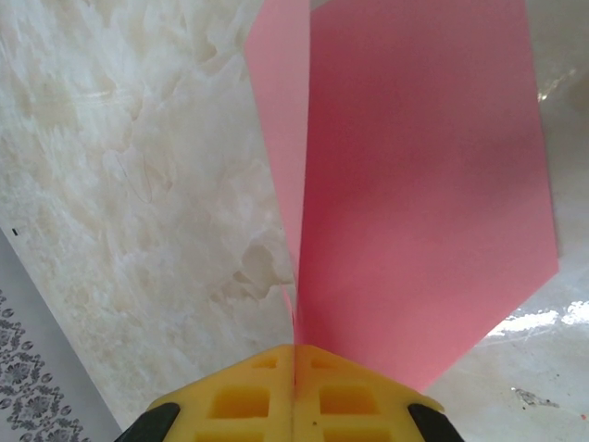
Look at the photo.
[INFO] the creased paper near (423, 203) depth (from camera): 12.1 cm
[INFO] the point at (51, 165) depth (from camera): 31.6 cm
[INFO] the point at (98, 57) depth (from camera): 21.2 cm
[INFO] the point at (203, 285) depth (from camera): 23.1 cm
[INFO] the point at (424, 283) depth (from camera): 13.1 cm
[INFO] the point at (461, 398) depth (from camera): 14.2 cm
